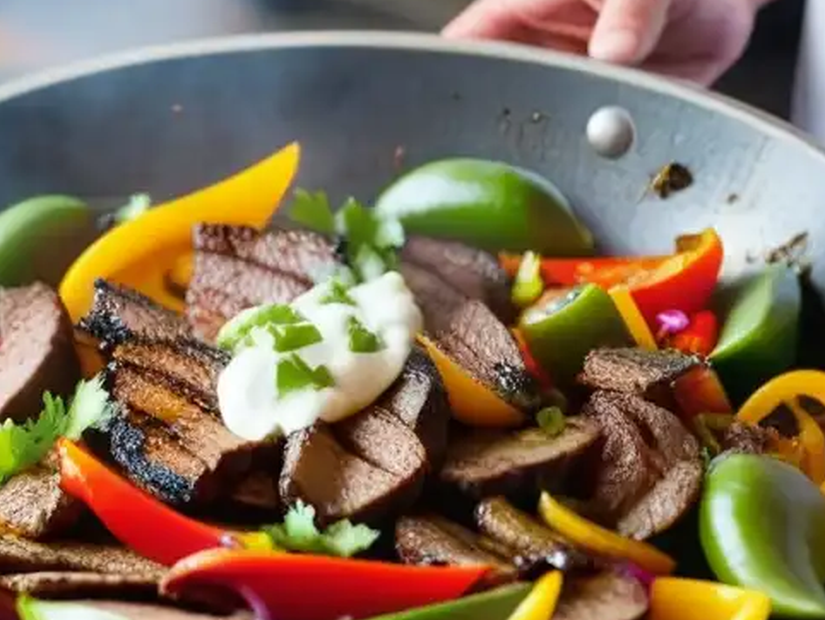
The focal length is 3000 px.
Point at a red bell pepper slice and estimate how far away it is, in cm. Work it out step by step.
Position in the image: (322, 583)
Endpoints: (163, 579), (469, 590)
Span in the image = sqrt((469 - 163)**2 + (590 - 579)**2) = 306 px
Actual span ~ 8.2 cm
Distance from the camera = focal length * actual span / span in the image = 3000 * 8.2 / 306 = 80.4 cm
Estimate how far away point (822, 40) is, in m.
1.123
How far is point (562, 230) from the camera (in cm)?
101.2
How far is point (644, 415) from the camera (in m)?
0.883
